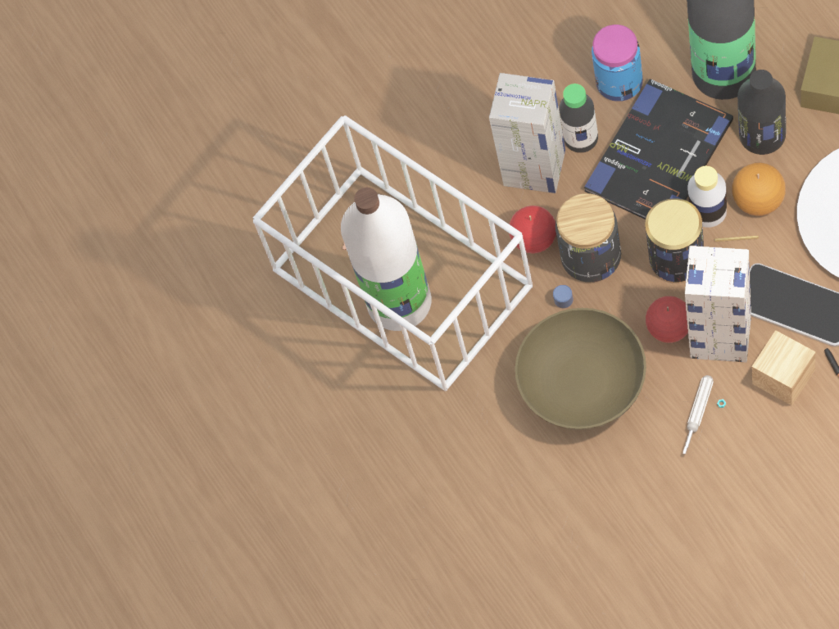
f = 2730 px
Input: How far does the surface at (96,418) lie from the point of view of this shot? Answer in m. No need to be exact.
Output: around 3.7 meters
Input: Is distance camera to the bowl at (580,368) smaller than 9 meters?
Output: yes
Input: Distance of the bottle at (761,113) from the lens? Answer in m. No need to be exact.
Output: around 3.6 meters
Input: Give the depth of the surface at (632,188) relative to the camera. Answer in m. No need to be exact.
Output: around 3.7 meters
Input: From where this photo was taken, how far away is the box at (718,303)? Answer in m. No need to be exact.
Output: around 3.4 meters
